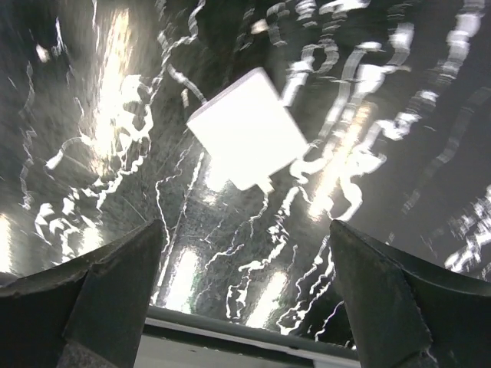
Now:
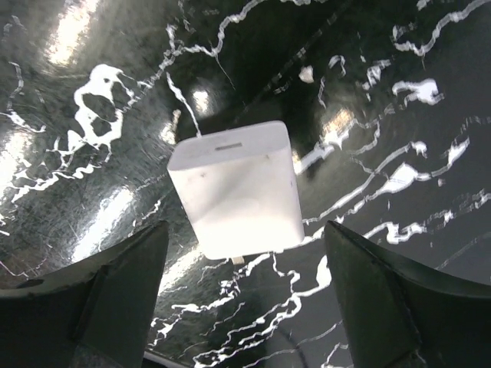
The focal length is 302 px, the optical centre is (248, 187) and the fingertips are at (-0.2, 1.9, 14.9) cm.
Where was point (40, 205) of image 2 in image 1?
[115, 204]
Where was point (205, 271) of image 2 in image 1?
[253, 222]
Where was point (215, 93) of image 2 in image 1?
[205, 66]
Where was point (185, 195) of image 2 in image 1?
[203, 136]
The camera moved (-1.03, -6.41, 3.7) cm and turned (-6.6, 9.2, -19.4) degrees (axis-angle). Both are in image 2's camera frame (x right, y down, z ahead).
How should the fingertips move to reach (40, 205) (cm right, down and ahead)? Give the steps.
Same point in image 1: (115, 204)
Lens distortion: small
With the camera's turn undone = (115, 204) rotated by (6.6, -9.2, 19.4) degrees = (60, 111)
Disparity in y = 111 − 205 = -94 px
Pixels from centre = 111 − 187 = -76 px
Depth = (focal length × move down − pixels from centre × move ahead) / disparity = (302 × (-6.41) − (-76) × 3.7) / (-94) = (-1935.82 − (-281.2)) / (-94) = -1654.62 / (-94) = 17.6 cm
Right of the camera ≈ -12.3 cm
Down from the camera ≈ 1.1 cm
Offset = (right, down, depth) − fingertips = (-12.3, 1.1, 17.6) − (-0.2, 1.9, 14.9) = (-12.1, -0.8, 2.7) cm
Would the fingertips close on that exact spot? no
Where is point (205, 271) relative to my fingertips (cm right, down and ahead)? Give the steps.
Same point in image 1: (253, 222)
Lens distortion: small
With the camera's turn undone = (253, 222) rotated by (6.6, -9.2, 19.4) degrees = (199, 179)
Disparity in y = 179 − 271 = -92 px
Pixels from centre = 179 − 187 = -8 px
Depth = (focal length × move down − pixels from centre × move ahead) / disparity = (302 × (-6.41) − (-8) × 3.7) / (-92) = (-1935.82 − (-29.6)) / (-92) = -1906.22 / (-92) = 20.7 cm
Right of the camera = (x − centre x) × depth / focal length = (205 − 248) × 20.7 / 302 = -2.9 cm
Down from the camera = (y − centre y) × depth / focal length = (271 − 187) × 20.7 / 302 = 5.8 cm
Offset = (right, down, depth) − fingertips = (-2.9, 5.8, 20.7) − (-0.2, 1.9, 14.9) = (-2.7, 3.9, 5.8) cm
Would the fingertips close on that exact spot? no
